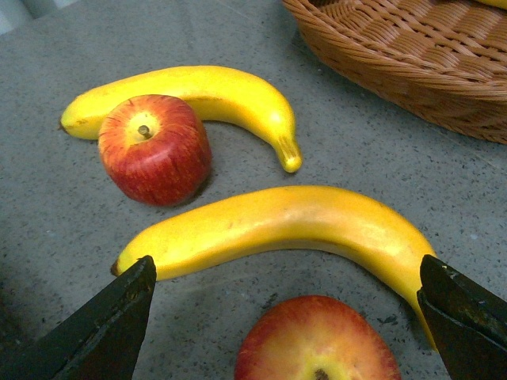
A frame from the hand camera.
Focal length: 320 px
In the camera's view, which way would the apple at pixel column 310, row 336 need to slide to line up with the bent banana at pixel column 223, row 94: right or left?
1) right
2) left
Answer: 2
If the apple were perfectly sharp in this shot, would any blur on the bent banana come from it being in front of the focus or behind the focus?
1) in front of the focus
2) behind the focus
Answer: 2
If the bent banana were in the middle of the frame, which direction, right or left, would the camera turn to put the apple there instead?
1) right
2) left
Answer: 1
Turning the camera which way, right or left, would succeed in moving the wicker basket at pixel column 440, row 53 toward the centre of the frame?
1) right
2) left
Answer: 1
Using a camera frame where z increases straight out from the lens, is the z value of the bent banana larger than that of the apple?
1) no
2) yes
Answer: 2
